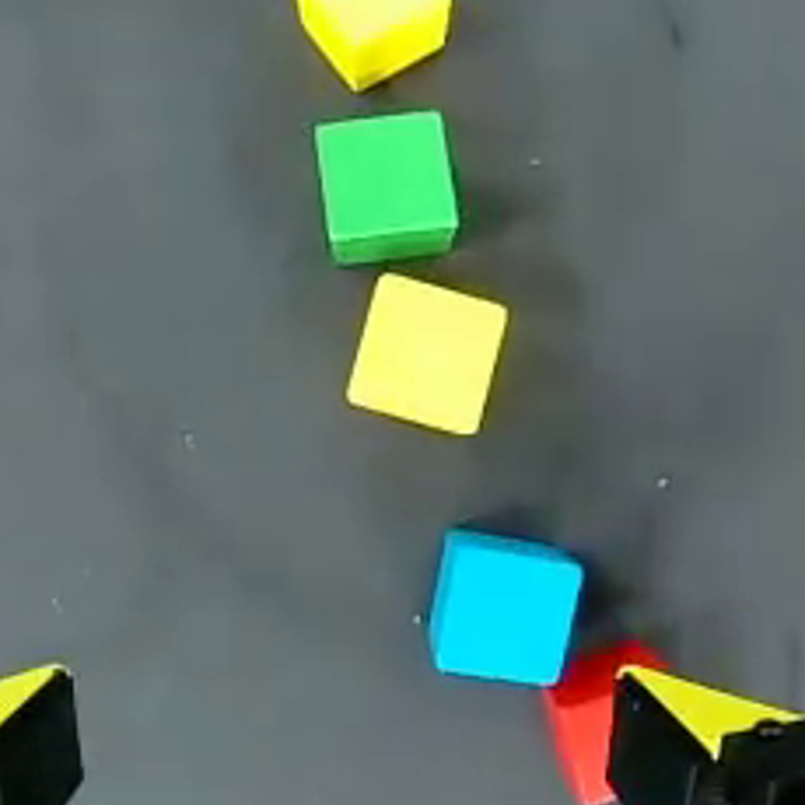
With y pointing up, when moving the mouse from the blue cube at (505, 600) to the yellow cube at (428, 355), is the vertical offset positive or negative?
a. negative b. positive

b.

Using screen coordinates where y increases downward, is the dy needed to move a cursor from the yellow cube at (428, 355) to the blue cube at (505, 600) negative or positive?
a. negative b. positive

b.

